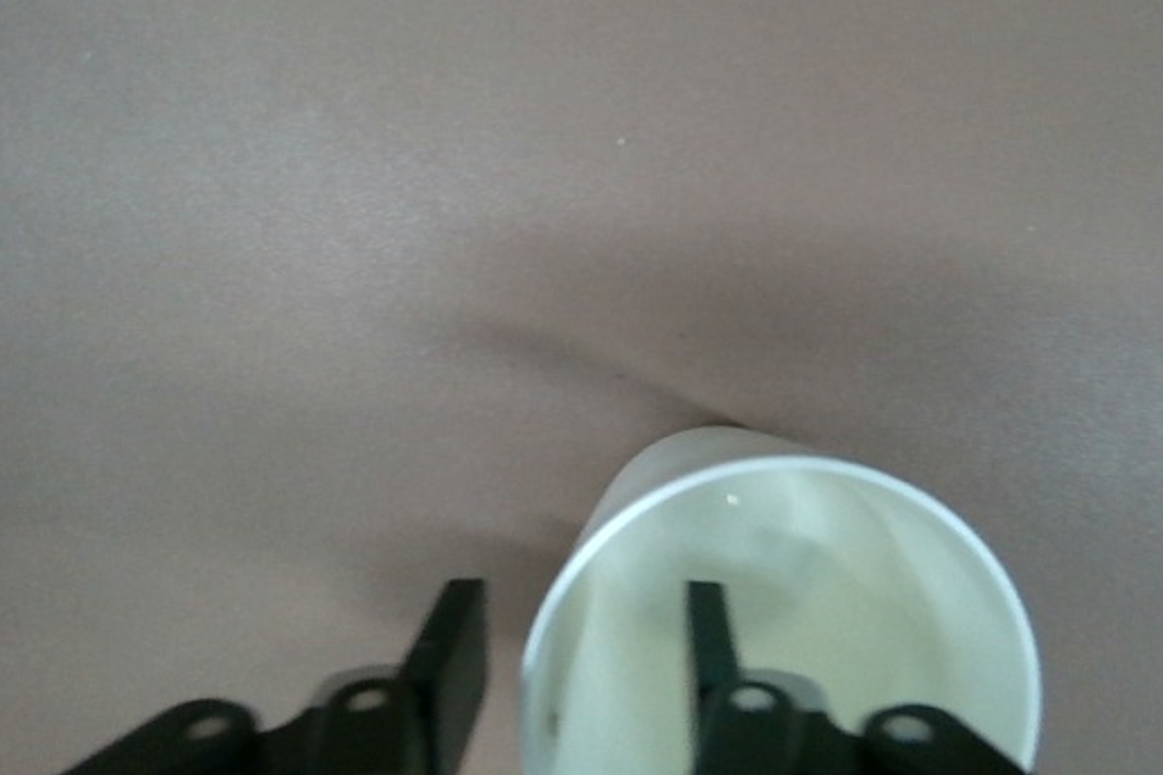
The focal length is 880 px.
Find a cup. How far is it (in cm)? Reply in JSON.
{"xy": [862, 589], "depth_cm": 19.4}
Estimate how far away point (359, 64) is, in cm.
19.9
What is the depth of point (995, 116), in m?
0.205
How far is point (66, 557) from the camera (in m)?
0.204
